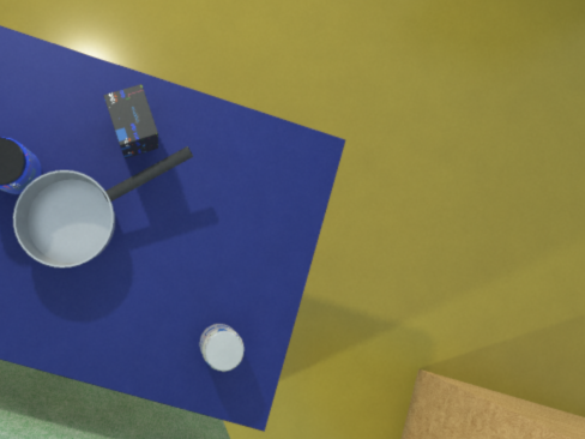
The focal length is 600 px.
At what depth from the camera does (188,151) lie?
3.440 ft

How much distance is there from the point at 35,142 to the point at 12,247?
0.204 meters

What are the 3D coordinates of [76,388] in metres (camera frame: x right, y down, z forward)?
(-0.550, 0.427, 1.505)

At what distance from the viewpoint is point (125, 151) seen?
106.8cm

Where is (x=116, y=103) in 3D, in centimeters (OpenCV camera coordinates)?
(-29.8, -19.6, 99.3)

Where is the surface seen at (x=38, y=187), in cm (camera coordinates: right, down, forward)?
(-46.6, -5.8, 106.8)

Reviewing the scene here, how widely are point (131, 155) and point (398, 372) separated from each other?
1.208 m

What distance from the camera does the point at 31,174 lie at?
3.372 feet

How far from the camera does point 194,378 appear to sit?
115.5 centimetres

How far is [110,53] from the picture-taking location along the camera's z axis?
5.912 ft

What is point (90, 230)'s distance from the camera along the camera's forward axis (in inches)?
44.07

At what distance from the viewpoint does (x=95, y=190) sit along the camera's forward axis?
1.125 meters

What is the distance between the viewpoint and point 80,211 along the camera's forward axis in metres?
1.117

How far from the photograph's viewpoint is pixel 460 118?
2.052 m
